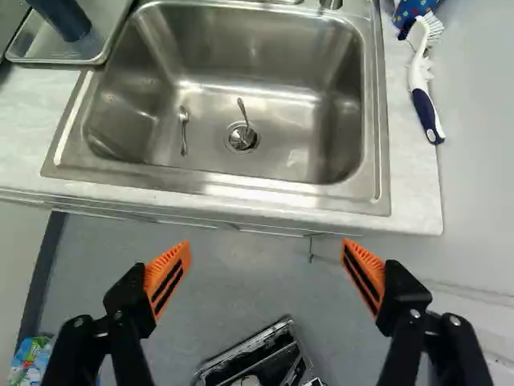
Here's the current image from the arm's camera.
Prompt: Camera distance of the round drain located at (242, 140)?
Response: Roughly 58.5 centimetres from the viewpoint.

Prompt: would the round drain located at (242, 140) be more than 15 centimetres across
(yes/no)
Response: No.

